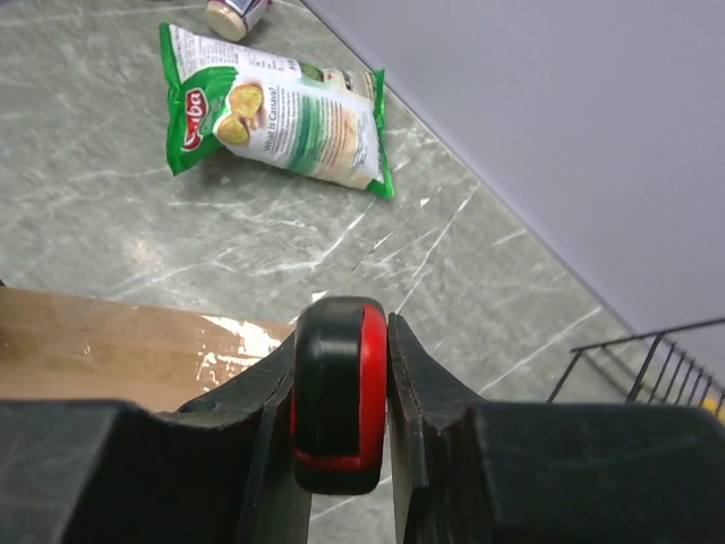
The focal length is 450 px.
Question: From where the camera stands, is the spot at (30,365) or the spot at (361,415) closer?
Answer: spot at (361,415)

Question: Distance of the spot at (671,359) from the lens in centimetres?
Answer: 61.5

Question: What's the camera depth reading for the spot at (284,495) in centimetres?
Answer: 8.1

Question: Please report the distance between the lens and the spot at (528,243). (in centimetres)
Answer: 62.0

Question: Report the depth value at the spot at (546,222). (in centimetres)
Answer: 61.1

